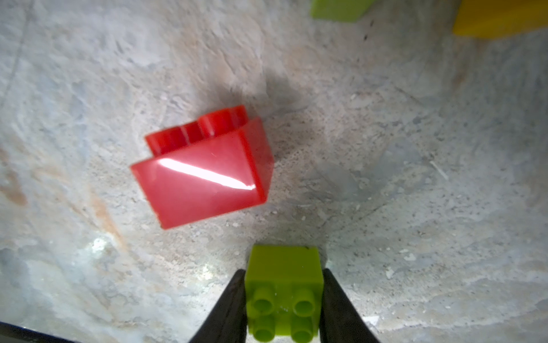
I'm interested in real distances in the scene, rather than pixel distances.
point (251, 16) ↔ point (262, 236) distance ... 0.084 m
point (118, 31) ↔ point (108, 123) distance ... 0.032 m
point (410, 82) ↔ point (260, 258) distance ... 0.090 m
